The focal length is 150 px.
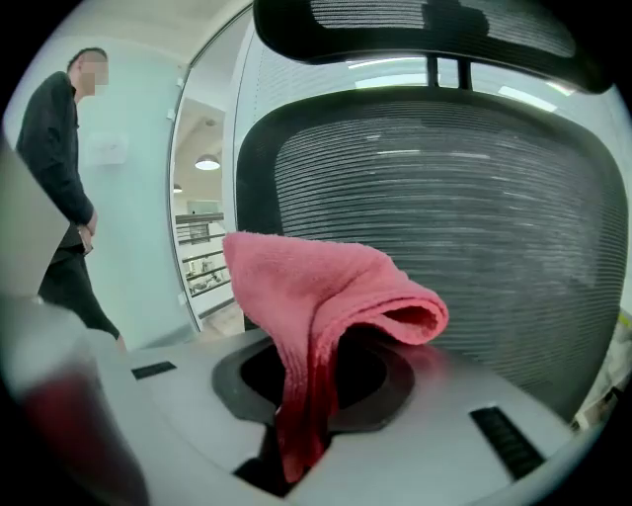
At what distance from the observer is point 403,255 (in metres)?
0.11

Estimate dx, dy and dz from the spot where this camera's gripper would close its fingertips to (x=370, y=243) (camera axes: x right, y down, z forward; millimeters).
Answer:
(52, -58, 16)

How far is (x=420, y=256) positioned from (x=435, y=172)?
7.2cm

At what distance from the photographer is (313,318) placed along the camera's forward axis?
74 mm

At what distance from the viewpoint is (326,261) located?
80mm

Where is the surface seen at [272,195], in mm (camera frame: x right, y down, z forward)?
(-49, -59, 154)

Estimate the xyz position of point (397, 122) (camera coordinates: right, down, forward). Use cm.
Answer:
(7.4, -11.7, 10.3)

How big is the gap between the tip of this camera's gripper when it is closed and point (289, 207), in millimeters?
109

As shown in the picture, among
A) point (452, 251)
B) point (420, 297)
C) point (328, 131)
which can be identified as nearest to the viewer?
point (420, 297)

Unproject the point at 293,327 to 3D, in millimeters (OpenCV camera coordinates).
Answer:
(-12, 40, 71)

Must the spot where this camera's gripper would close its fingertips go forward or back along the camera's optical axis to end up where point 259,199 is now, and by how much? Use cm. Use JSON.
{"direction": "forward", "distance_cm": 4.6}

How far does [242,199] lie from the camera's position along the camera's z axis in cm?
15.1

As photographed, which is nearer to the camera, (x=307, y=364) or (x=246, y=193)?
(x=307, y=364)

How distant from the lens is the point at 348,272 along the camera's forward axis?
8.2 centimetres

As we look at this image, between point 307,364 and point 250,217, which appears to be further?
point 250,217

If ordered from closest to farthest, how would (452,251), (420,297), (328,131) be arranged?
(420,297)
(452,251)
(328,131)

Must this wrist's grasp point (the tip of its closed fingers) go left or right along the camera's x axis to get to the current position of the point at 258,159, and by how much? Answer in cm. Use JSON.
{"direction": "left", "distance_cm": 6.2}

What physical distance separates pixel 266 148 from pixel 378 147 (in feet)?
0.41

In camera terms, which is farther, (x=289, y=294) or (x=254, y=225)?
(x=254, y=225)

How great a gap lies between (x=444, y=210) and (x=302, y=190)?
129 millimetres

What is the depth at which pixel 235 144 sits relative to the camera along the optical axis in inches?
12.14

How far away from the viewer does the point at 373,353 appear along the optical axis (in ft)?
0.20

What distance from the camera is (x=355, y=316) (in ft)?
0.23

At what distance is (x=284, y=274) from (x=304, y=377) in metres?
0.06

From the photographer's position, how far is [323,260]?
0.08 metres

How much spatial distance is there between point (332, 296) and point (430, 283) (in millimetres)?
85

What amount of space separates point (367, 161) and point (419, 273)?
4.14 inches
